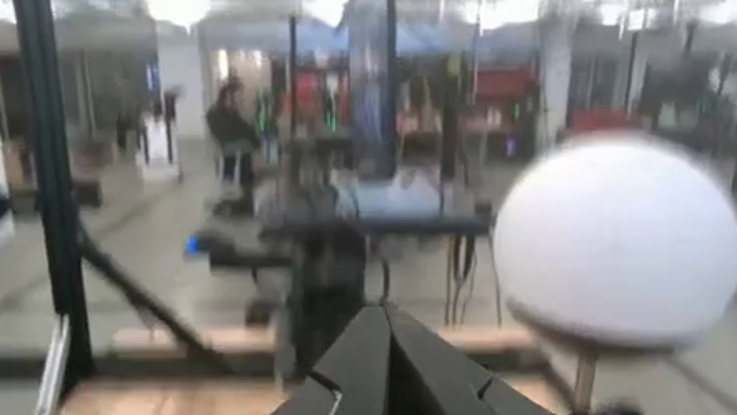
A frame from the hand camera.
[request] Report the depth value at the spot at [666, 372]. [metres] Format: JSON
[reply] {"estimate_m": 2.622}
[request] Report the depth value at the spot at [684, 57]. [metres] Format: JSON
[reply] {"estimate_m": 4.013}
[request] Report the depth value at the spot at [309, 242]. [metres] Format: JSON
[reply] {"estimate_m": 0.654}
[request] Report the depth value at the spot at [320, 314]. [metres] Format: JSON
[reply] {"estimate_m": 0.646}
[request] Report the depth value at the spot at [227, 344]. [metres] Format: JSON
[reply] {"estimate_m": 0.900}
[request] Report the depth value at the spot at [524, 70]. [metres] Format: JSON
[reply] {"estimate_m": 4.040}
